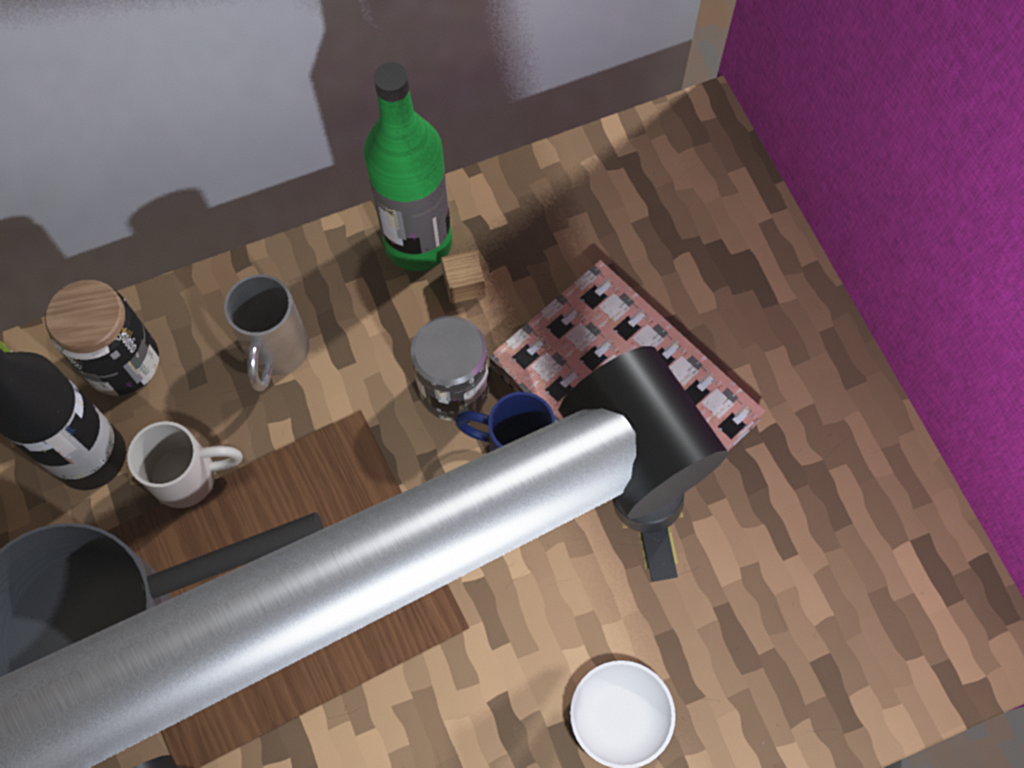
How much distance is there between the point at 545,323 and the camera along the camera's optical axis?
4.060ft

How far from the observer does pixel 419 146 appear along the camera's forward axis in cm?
109.9

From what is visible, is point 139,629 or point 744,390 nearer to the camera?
point 139,629

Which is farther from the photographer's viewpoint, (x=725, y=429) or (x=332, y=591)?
(x=725, y=429)

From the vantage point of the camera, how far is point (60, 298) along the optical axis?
3.752ft

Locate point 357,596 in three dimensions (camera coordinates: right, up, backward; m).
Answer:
(-0.082, -0.112, -0.618)

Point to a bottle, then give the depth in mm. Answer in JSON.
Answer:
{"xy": [407, 176], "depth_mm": 1114}

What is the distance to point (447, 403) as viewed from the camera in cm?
117.4

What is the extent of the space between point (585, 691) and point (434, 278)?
1.548 feet

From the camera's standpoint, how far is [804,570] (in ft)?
3.83

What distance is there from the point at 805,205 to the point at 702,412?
28.1cm

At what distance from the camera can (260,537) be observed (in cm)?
106.3

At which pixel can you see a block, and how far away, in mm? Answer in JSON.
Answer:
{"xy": [463, 276], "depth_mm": 1246}

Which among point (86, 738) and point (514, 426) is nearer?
point (86, 738)

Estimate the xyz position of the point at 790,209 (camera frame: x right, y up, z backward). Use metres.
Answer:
(0.314, 0.197, -1.318)

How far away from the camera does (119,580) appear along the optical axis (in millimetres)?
1161

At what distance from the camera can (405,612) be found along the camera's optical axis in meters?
1.15

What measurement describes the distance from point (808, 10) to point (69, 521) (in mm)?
895

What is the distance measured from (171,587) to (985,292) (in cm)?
77.3
